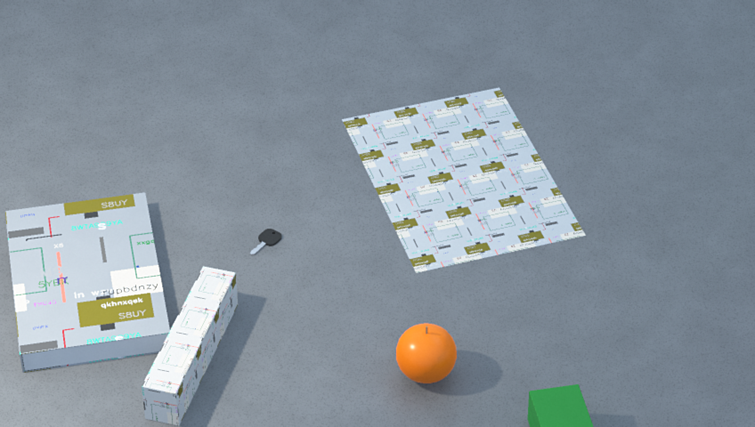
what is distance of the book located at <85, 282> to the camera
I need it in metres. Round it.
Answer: 2.4 m
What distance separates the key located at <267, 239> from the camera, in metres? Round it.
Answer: 2.5 m
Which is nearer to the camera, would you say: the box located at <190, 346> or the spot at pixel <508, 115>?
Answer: the box located at <190, 346>
